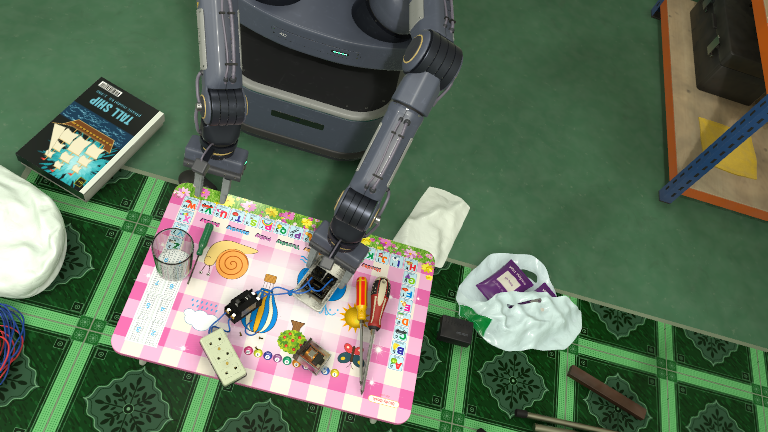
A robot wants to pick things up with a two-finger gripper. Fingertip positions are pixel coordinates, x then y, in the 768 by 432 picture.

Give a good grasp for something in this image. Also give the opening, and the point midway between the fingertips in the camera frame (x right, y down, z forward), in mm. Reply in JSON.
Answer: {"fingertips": [[353, 311], [386, 313]], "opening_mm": 71, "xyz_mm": [-30, 204, 1422]}

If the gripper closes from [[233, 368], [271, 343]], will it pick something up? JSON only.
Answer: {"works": false, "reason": "finger_hits_object"}

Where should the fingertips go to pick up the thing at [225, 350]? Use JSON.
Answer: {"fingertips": [[206, 369], [238, 351]]}

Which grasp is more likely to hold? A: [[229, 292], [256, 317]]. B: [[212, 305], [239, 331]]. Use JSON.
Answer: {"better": "A", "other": "slips"}

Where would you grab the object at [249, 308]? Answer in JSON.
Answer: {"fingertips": [[221, 311], [264, 300]]}

